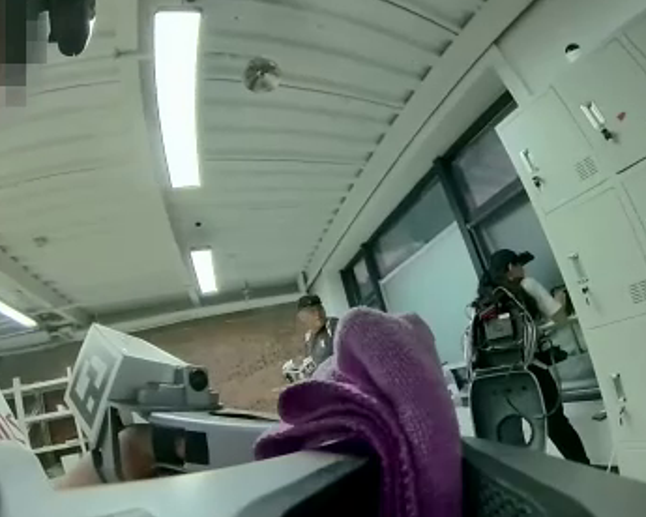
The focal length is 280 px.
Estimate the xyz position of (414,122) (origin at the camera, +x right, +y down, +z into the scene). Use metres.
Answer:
(0.690, -1.150, 2.203)

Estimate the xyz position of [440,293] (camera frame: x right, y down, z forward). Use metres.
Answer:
(1.148, 0.332, 2.620)

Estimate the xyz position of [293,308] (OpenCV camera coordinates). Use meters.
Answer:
(-0.534, 0.846, 5.055)

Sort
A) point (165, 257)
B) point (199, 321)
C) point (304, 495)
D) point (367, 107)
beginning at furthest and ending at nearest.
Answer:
point (199, 321)
point (165, 257)
point (367, 107)
point (304, 495)

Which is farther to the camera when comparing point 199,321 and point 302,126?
point 199,321

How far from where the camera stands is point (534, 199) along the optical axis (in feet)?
2.880

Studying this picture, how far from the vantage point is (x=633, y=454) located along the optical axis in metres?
0.438

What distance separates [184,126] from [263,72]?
0.537 meters

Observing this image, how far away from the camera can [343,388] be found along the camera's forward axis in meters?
0.093

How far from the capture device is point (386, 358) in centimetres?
9.1

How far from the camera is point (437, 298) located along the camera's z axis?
2.674 m

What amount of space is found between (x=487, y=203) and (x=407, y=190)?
1.076m

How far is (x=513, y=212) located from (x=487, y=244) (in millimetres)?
345

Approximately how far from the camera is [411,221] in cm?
303.2

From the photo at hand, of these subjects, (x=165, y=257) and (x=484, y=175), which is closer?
(x=484, y=175)

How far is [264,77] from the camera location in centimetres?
146.7

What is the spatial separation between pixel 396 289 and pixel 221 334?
2.967m

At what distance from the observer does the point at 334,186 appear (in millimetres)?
3158

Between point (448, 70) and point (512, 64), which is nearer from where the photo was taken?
point (512, 64)

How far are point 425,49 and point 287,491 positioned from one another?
95.32 inches

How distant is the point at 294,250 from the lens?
14.220 feet

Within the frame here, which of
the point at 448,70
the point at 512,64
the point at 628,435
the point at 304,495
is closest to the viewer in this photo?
the point at 304,495

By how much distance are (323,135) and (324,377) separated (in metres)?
2.594
